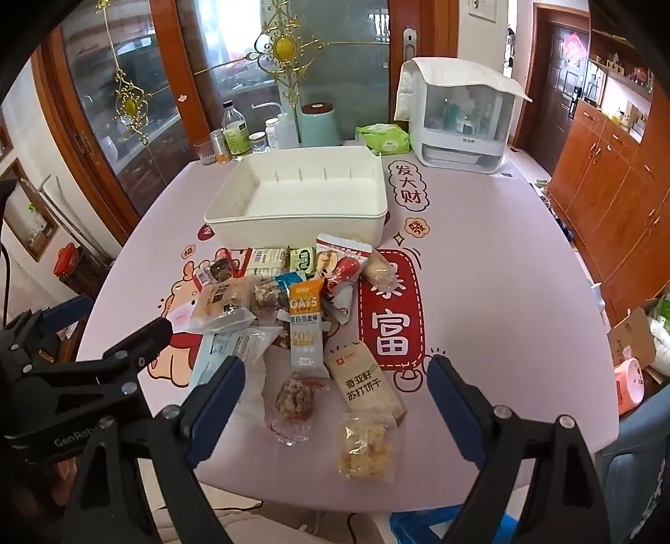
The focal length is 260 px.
From the viewpoint of this photo, the spot at (193, 170) is 715 millimetres away.
The Euclidean distance from the spot at (190, 440) to the spot at (478, 210) measures 606 millimetres.
The spot at (397, 313) sits 369 millimetres from the camera.
As for the spot at (478, 210) and the spot at (260, 318), the farther away is the spot at (478, 210).
Comparing how far the spot at (360, 440) and the spot at (190, 440) are from the camera, the nearer is the spot at (190, 440).
The depth at the spot at (320, 269) is 351 millimetres.
